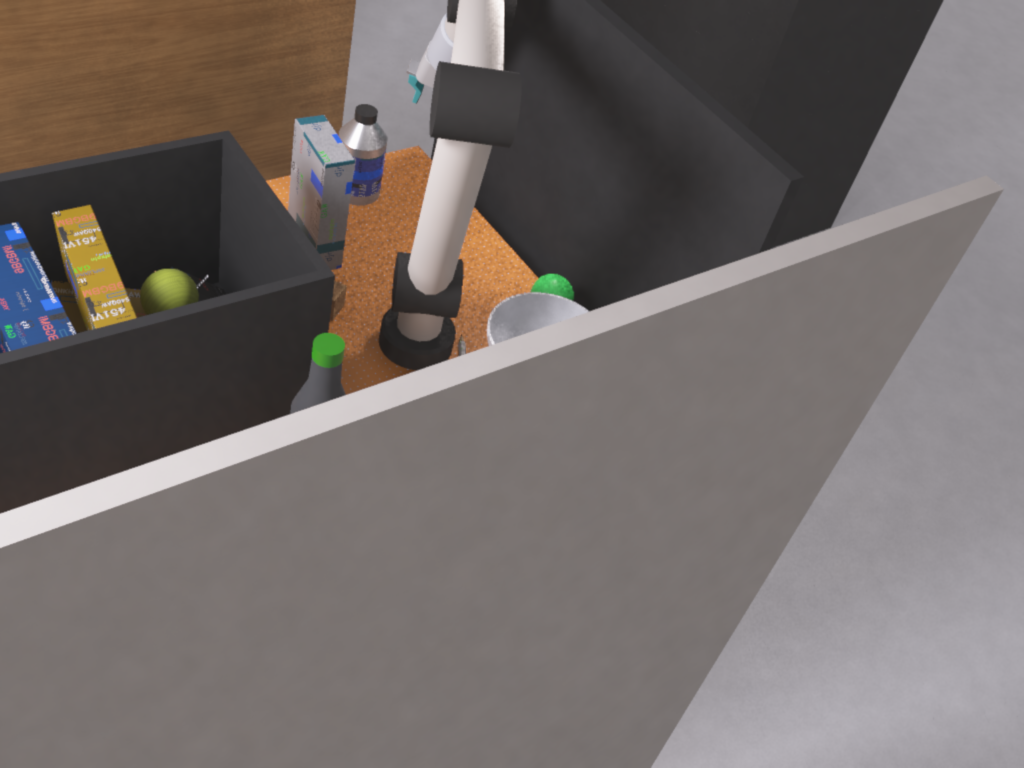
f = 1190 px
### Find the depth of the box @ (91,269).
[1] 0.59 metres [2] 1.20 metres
2

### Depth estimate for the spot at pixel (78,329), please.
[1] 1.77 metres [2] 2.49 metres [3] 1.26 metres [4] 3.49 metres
3

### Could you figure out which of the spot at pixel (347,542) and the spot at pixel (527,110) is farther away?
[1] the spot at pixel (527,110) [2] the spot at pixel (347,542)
1

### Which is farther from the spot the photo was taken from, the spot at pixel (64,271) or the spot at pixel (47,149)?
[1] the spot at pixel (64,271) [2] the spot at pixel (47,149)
2

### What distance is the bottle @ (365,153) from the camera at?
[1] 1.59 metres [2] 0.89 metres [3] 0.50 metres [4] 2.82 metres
1

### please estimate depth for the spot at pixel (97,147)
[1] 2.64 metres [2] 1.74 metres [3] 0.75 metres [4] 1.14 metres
2

